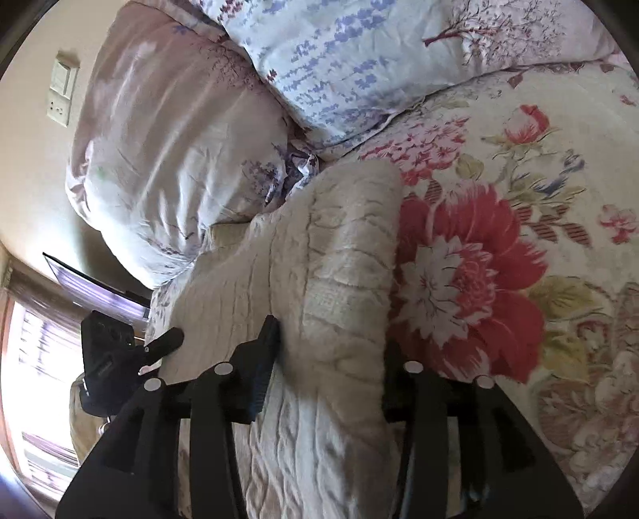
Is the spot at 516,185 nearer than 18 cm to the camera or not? yes
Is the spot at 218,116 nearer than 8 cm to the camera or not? no
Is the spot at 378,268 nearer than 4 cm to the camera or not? no
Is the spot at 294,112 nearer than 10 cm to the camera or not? no
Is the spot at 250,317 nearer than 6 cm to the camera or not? no
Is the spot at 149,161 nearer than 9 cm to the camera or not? no
